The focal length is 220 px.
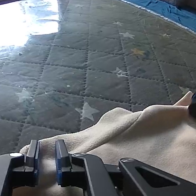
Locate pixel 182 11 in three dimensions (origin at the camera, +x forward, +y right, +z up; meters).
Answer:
(1.684, 0.764, 0.714)

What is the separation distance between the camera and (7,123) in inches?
7.91

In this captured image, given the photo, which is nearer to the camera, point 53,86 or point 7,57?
point 53,86

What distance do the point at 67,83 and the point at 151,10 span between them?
1551 millimetres

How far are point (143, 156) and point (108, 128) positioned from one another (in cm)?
3.9

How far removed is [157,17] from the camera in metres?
0.52

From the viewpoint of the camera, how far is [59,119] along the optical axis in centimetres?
21.9

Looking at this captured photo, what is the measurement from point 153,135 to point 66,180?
4.53 inches

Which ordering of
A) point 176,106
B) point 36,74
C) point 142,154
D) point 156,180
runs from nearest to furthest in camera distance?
point 156,180, point 142,154, point 176,106, point 36,74

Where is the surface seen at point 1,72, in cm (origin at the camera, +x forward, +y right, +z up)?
(26.3, -12.4, 3.4)

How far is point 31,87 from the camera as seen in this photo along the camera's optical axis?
24.8 cm

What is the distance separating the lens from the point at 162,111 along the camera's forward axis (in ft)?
0.67

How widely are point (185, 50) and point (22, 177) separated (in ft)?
1.25

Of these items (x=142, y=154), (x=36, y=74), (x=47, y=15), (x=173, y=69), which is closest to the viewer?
(x=142, y=154)

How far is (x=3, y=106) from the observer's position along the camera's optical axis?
0.712 ft

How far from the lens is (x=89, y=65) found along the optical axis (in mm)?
300

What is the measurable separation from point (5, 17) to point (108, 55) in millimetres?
236

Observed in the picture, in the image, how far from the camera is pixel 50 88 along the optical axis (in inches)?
9.91

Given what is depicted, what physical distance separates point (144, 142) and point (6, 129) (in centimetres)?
12.9

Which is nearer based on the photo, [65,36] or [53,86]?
[53,86]

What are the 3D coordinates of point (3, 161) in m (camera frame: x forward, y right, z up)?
(0.098, -0.046, -0.032)

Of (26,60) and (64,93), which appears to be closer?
(64,93)

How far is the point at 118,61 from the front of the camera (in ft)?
1.05
